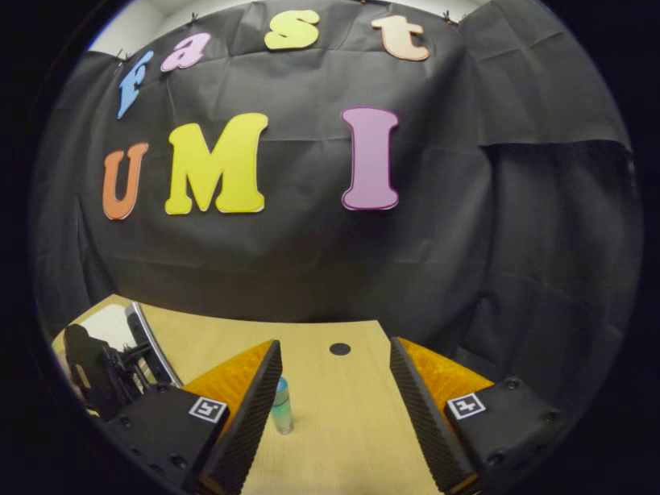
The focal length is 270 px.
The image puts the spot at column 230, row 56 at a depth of 61.2 cm.
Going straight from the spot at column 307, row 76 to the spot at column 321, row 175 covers 39.4 cm.
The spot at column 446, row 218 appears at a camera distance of 74.1 cm.
